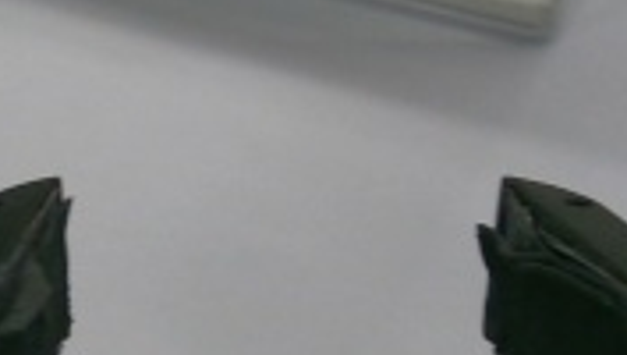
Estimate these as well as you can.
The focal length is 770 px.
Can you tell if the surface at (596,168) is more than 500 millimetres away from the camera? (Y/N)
N
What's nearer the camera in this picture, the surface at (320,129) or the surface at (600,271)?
the surface at (600,271)
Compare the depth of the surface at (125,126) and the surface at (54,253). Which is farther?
the surface at (125,126)
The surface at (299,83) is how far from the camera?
292 millimetres
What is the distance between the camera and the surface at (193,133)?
285 millimetres
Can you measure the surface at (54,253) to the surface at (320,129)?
193 millimetres
